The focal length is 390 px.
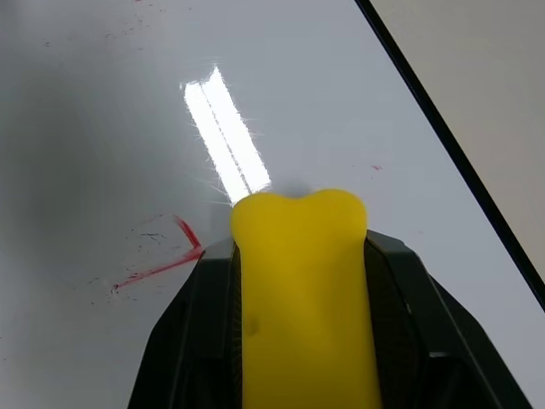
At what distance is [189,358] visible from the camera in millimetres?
60

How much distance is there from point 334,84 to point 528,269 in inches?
3.16

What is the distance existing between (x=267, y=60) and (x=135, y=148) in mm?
51

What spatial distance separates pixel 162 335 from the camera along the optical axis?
0.210ft

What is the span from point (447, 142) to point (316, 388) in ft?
0.28

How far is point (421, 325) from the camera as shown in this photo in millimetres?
64

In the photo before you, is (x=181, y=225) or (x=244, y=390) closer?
(x=244, y=390)

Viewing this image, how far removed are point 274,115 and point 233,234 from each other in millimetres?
51

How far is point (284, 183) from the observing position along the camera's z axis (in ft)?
0.40

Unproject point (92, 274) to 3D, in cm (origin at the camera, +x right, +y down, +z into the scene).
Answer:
(-5.1, 2.0, 11.0)

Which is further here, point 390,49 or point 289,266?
point 390,49

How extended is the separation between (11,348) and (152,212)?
0.05m

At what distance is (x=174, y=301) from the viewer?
6.9 centimetres

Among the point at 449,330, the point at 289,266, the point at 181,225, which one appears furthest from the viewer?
the point at 181,225

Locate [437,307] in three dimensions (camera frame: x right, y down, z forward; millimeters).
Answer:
(28, 17, 67)

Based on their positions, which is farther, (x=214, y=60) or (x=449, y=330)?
(x=214, y=60)

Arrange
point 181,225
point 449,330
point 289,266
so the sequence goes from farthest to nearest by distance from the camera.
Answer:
point 181,225
point 289,266
point 449,330

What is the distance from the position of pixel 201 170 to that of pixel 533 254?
0.10m

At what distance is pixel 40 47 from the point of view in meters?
0.13

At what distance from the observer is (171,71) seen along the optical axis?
0.13m

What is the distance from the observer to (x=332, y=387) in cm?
7.5

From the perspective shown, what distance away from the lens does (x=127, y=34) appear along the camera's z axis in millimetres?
129

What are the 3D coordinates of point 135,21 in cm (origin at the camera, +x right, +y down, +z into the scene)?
(-4.6, -6.1, 13.1)
